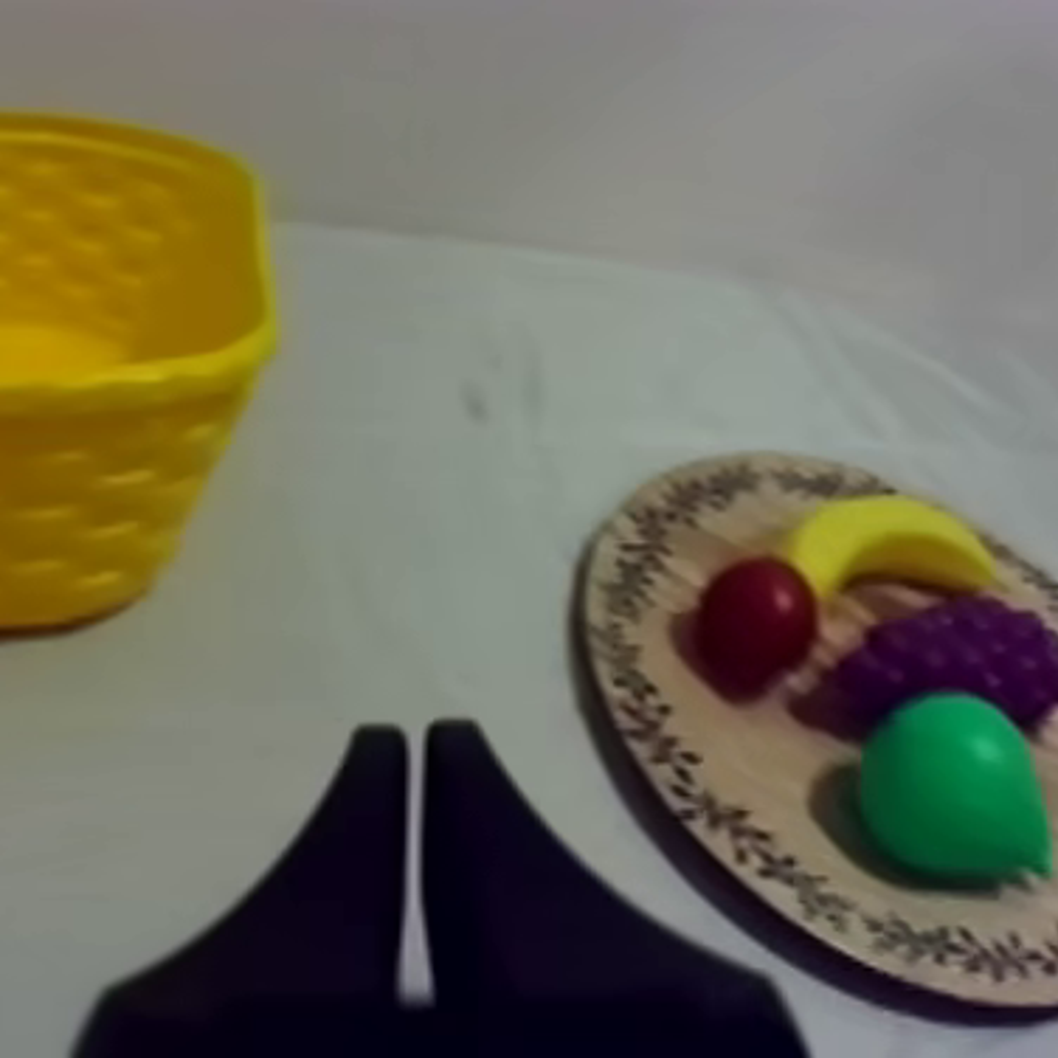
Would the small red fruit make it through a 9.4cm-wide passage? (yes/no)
Yes
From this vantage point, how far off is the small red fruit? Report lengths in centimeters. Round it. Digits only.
40
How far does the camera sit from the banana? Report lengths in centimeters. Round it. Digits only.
47
